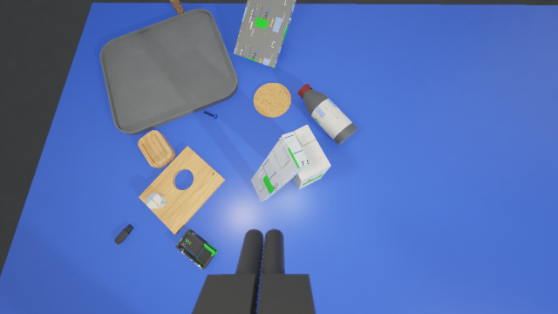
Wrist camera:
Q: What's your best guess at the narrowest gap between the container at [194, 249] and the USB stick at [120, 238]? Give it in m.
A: 0.104 metres.
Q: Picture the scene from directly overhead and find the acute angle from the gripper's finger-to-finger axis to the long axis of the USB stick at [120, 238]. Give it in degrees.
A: 52°.
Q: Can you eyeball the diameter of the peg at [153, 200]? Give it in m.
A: 0.030 metres.
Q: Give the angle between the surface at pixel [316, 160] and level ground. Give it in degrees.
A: 0°.
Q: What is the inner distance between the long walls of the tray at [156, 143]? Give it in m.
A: 0.037 metres.
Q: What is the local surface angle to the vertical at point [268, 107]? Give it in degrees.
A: 90°.
